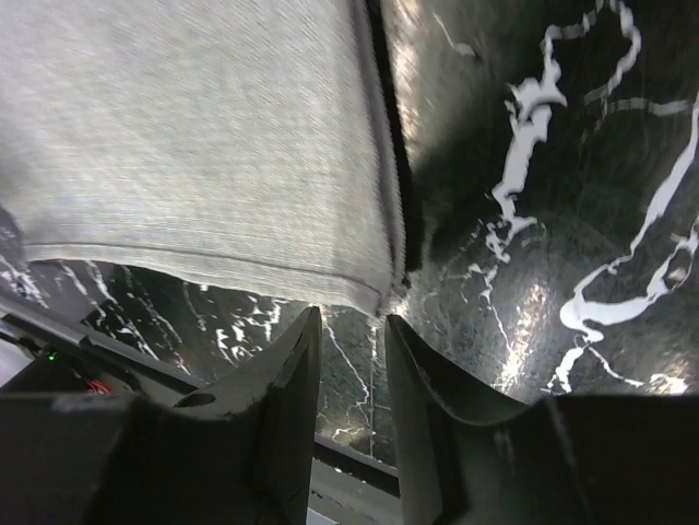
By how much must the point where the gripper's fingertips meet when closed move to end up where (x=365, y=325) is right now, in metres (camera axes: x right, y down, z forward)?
(0.007, 0.007, 0.043)

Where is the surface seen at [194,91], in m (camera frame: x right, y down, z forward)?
(-0.054, -0.060, 0.144)

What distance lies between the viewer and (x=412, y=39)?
10.7cm

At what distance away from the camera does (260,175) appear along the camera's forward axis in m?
0.156

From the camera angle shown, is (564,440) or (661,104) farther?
(661,104)

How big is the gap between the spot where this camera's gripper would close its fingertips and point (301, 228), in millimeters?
42

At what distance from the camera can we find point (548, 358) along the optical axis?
0.155m

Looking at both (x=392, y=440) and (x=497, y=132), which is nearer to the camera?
(x=497, y=132)

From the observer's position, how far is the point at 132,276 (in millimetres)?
269

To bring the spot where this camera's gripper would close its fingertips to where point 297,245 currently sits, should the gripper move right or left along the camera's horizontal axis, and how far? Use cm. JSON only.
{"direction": "left", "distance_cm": 2.1}

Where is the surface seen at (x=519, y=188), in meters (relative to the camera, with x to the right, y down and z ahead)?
(0.046, -0.022, 0.120)

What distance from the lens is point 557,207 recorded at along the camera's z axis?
118 millimetres

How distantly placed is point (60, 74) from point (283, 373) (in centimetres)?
16.3

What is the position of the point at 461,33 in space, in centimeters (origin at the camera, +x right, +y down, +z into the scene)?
(2.6, -5.6, 10.2)

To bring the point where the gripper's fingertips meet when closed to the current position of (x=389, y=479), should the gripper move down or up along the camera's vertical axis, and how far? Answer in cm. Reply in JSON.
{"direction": "down", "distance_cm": 12.7}

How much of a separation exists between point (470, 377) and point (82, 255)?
248mm

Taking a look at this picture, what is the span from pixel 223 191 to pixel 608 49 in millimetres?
135

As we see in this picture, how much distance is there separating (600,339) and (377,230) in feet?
0.269

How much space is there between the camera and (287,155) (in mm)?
144

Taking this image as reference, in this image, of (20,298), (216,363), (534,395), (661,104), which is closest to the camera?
(661,104)

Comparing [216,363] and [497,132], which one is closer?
[497,132]

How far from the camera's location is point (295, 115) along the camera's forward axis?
133 mm

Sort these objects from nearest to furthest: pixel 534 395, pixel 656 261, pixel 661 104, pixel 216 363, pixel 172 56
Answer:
pixel 661 104 < pixel 656 261 < pixel 172 56 < pixel 534 395 < pixel 216 363

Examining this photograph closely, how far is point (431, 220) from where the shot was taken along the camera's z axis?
140mm

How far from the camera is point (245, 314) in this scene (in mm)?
235

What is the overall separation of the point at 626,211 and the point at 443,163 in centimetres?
5.0

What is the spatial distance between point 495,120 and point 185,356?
0.280 metres
